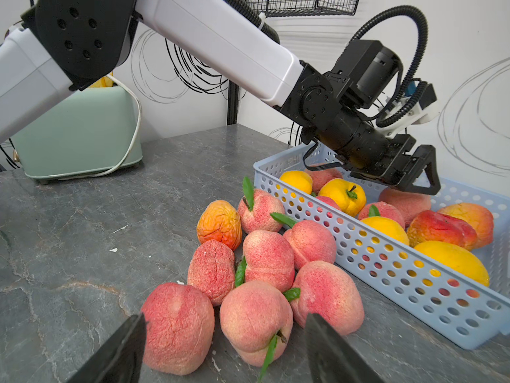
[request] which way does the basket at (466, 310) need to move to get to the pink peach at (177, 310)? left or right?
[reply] left
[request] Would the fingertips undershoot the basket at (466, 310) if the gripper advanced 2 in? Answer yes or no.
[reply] yes
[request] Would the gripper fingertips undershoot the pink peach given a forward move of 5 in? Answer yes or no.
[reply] no
